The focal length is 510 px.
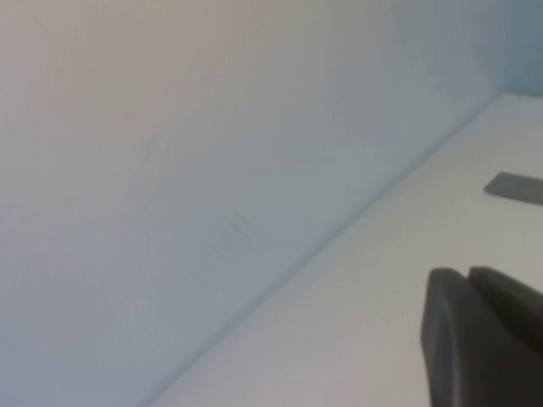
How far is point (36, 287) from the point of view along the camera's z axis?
52.5 cm

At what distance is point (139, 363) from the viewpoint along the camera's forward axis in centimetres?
60.0

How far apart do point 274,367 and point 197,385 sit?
0.390 feet

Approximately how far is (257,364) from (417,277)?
0.208 metres

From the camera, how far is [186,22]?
50.1cm

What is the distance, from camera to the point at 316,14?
55.4 centimetres

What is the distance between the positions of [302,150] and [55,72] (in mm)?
273

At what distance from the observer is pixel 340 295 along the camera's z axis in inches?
23.56

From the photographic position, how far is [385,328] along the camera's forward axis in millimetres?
509

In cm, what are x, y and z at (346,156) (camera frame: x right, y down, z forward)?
(9.4, -7.2, 63.4)

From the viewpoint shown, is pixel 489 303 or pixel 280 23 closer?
pixel 489 303

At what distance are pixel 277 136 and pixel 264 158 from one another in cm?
2.9

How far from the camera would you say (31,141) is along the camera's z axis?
0.481m

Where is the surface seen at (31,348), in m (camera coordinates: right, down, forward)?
(-0.249, 0.140, 0.543)

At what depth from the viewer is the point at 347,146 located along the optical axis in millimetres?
630

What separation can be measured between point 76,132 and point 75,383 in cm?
28.0

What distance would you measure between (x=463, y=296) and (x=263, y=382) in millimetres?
497

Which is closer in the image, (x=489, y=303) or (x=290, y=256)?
(x=489, y=303)

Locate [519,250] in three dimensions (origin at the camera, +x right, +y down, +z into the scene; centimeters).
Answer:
(22.8, 3.3, 47.3)

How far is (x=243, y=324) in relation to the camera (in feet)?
2.169
